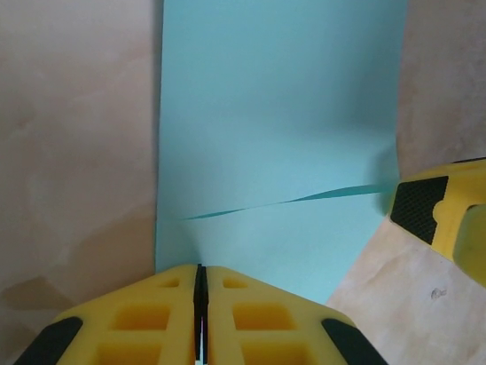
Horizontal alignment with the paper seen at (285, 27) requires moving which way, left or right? Right
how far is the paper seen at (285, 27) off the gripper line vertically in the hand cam 61 mm up
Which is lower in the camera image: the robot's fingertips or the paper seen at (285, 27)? The robot's fingertips
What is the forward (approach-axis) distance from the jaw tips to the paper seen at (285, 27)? 36 mm
